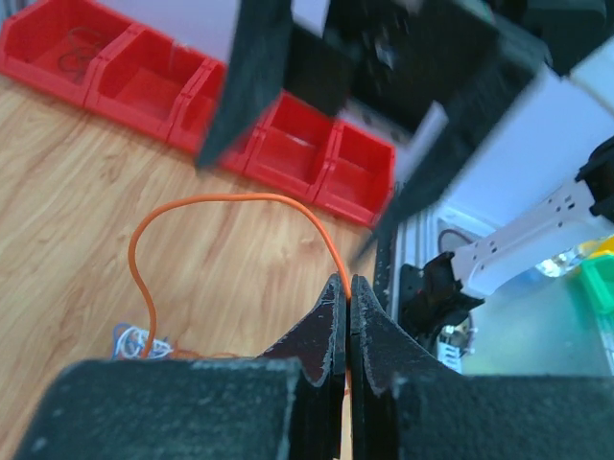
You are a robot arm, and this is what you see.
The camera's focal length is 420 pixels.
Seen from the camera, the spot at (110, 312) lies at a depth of 0.51 m.
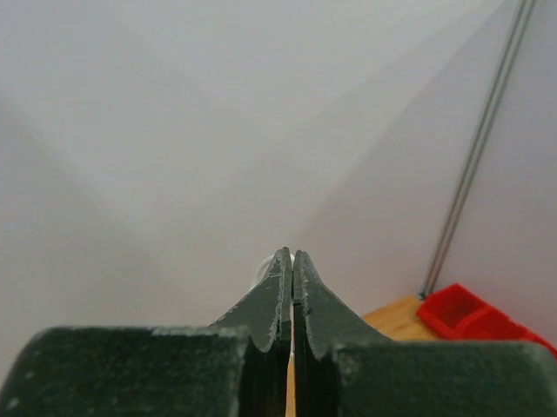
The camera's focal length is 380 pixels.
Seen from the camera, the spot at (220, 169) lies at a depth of 0.62 m.
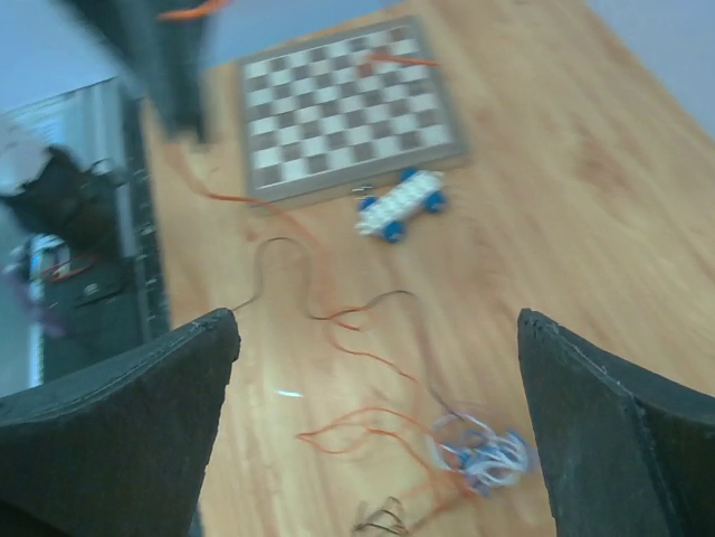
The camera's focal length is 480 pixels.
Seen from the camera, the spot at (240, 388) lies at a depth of 0.53 m.
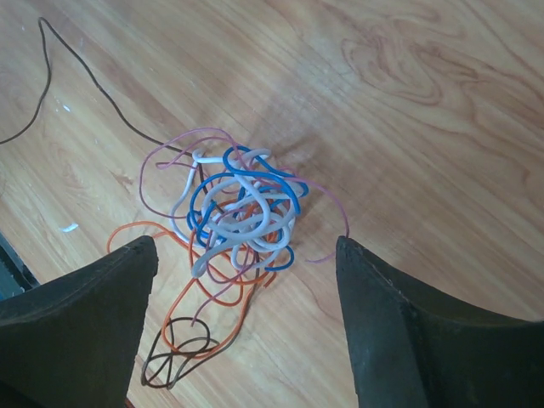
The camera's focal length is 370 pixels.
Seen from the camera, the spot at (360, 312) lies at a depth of 0.11 m.
